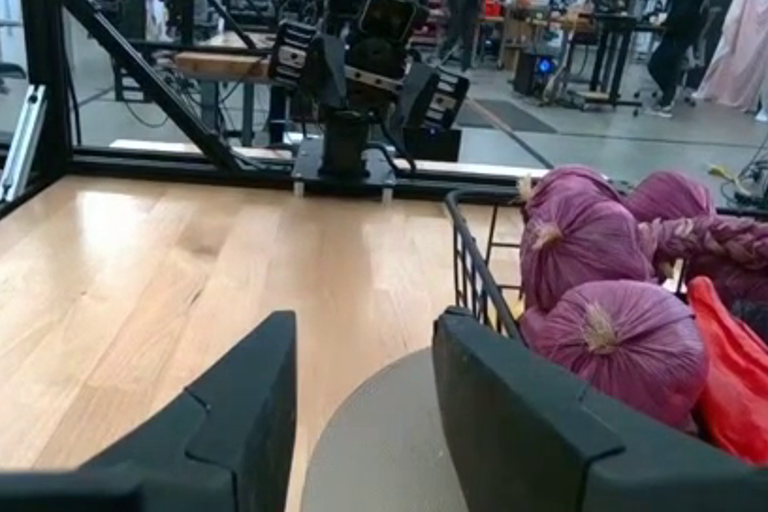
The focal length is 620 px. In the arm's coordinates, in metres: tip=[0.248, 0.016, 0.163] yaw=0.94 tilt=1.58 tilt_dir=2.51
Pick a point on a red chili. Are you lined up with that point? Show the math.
Red chili: pixel (742, 398)
Going straight down, the gripper lands: below the image
Error right in the image ≈ 0.120 m
Error up in the image ≈ 0.059 m
Image right, in the arm's axes = (cos(yaw), sin(yaw)) = (cos(0.94), sin(0.94)) = (0.590, 0.808)
Image up, in the arm's axes = (-sin(yaw), cos(yaw)) = (-0.808, 0.590)
Move = error right · image right + error up · image up = 0.120 · (0.590, 0.808) + 0.059 · (-0.808, 0.590) = (0.023, 0.132) m
New position = tip + move = (0.248, 0.016) + (0.023, 0.132) = (0.271, 0.148) m
Length of the move = √(0.023² + 0.132²) = 0.134 m
Lined up (within 0.02 m)? 0.134 ≥ 0.02, so no
